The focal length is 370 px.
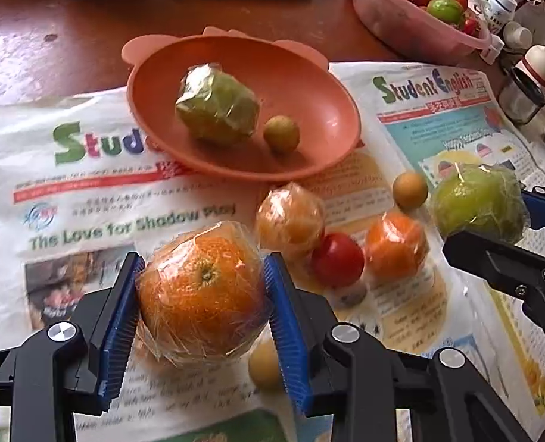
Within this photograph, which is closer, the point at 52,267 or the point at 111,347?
the point at 111,347

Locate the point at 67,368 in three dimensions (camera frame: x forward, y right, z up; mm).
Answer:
(67, -43, -34)

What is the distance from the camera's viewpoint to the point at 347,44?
35.8 centimetres

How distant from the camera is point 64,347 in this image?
6.8cm

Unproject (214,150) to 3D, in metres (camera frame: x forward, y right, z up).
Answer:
(0.218, -0.035, 0.043)

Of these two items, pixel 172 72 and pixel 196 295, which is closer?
pixel 196 295

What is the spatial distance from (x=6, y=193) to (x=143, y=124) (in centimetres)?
8.8

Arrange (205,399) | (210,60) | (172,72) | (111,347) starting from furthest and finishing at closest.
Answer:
1. (210,60)
2. (172,72)
3. (205,399)
4. (111,347)

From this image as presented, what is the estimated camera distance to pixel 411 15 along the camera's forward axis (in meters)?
0.328

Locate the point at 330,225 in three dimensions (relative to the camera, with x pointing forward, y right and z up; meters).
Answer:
(0.225, 0.036, -0.003)

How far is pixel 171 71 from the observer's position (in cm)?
22.9

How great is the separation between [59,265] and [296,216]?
11.9 cm

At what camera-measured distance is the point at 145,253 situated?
0.177 m

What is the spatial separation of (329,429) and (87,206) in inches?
6.75

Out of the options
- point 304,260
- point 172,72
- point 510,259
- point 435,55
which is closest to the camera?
point 510,259

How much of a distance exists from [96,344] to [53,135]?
0.165 metres

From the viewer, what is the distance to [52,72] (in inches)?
8.56

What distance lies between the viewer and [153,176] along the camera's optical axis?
0.657 feet

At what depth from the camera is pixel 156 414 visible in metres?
0.142

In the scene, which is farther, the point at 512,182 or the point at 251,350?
the point at 251,350

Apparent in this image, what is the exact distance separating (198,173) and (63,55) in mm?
154

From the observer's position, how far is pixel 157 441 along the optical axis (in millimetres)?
136

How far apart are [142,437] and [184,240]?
100mm
